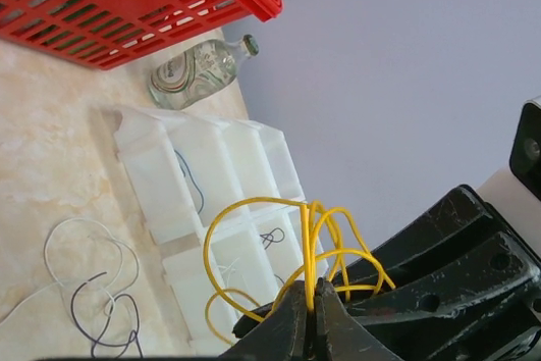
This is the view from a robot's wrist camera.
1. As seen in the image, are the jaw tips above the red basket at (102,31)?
No.
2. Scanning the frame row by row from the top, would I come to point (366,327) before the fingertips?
No.
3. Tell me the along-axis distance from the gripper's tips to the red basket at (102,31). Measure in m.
Around 0.338 metres to go.
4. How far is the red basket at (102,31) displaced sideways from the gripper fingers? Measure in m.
Should be 0.217 metres to the left.
